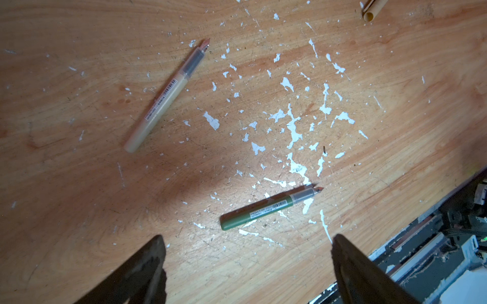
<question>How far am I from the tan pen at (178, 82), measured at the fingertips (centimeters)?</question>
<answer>About 13.9 cm.</answer>
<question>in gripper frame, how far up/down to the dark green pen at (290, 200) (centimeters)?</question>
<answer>Down 4.7 cm.</answer>
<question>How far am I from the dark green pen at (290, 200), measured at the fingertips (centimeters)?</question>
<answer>About 10.6 cm.</answer>
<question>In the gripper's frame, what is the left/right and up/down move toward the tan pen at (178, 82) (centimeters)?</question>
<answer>Left 6.2 cm; up 6.5 cm.</answer>
